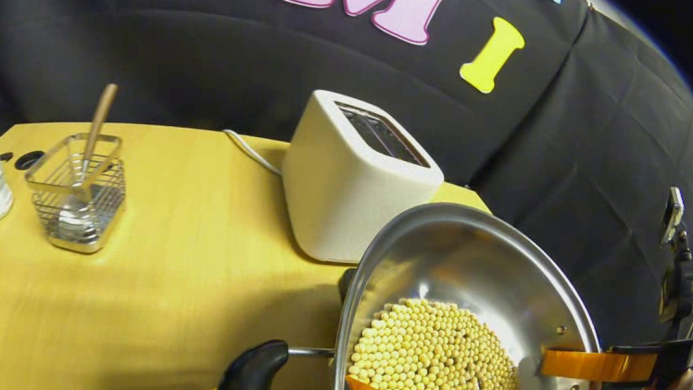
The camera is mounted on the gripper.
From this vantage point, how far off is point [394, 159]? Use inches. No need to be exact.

11

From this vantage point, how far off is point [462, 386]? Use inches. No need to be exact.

7

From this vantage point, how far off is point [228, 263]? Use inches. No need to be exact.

12

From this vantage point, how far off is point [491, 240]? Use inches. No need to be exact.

10

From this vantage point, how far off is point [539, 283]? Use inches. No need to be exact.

10

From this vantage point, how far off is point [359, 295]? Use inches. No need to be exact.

5

